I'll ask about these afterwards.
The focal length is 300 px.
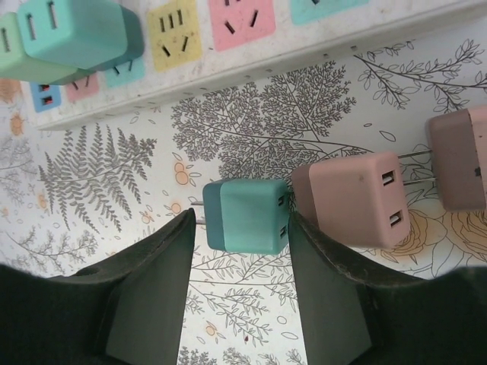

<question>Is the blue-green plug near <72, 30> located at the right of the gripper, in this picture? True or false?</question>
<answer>false</answer>
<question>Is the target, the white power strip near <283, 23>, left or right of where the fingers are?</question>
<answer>right</answer>
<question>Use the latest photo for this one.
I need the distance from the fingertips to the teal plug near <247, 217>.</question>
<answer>17 millimeters</answer>
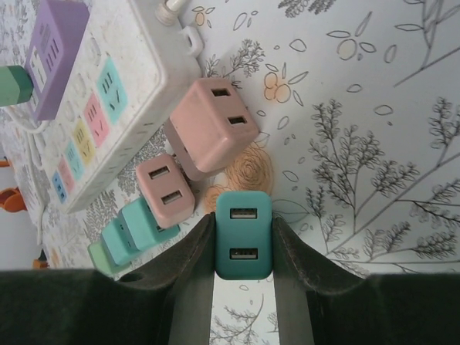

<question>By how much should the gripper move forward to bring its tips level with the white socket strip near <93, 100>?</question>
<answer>114 millimeters</answer>
